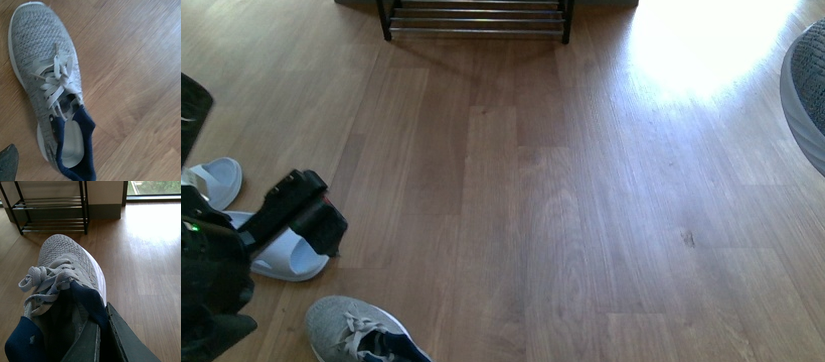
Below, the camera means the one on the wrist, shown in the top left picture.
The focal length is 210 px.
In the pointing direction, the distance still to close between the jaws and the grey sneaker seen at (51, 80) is 16.1 cm.
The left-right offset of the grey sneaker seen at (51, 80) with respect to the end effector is 4.6 cm left.
